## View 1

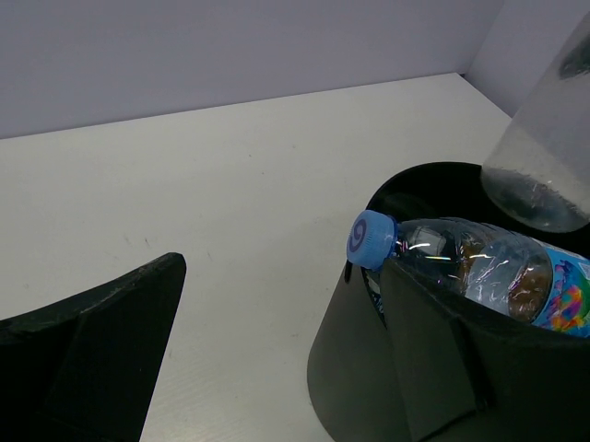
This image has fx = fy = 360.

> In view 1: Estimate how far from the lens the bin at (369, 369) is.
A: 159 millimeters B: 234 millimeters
B: 234 millimeters
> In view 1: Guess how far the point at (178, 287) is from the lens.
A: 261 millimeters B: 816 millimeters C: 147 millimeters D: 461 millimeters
C: 147 millimeters
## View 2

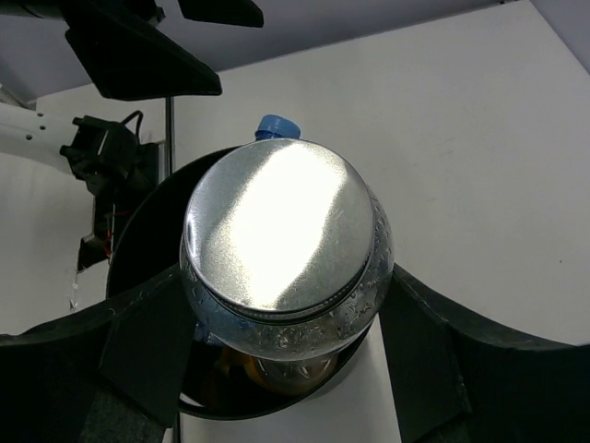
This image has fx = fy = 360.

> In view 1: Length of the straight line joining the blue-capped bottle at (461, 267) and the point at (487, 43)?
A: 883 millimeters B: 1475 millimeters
A: 883 millimeters
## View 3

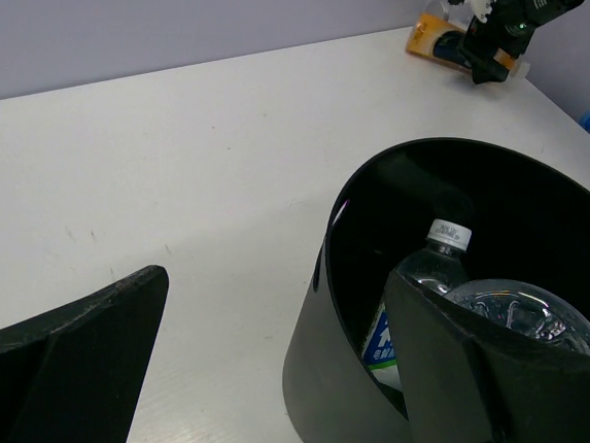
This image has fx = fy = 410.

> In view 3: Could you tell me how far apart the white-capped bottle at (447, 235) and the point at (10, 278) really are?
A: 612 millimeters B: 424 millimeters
B: 424 millimeters
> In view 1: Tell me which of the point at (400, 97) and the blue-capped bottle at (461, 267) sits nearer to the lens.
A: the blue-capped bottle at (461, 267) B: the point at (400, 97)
A: the blue-capped bottle at (461, 267)
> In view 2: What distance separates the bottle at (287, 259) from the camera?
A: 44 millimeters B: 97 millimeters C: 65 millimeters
B: 97 millimeters
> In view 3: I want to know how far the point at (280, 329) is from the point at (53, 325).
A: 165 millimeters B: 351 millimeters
B: 351 millimeters
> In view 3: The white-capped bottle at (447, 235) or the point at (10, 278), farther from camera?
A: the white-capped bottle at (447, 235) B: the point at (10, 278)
B: the point at (10, 278)
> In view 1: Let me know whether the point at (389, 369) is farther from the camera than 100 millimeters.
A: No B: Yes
B: Yes
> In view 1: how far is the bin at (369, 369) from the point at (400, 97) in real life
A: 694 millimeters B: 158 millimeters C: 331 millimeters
A: 694 millimeters
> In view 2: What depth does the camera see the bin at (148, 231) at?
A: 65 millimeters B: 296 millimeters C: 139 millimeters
B: 296 millimeters
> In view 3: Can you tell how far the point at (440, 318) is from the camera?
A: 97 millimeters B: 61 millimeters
A: 97 millimeters
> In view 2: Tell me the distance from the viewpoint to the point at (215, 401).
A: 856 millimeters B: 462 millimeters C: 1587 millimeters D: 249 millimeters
D: 249 millimeters
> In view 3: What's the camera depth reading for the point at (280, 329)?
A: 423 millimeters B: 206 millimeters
A: 423 millimeters
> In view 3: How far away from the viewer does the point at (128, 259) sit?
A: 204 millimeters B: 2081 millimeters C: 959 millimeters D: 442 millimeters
D: 442 millimeters
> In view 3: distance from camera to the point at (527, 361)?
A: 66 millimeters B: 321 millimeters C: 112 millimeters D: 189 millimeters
A: 66 millimeters
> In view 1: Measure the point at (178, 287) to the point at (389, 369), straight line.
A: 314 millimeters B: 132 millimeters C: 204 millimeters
B: 132 millimeters
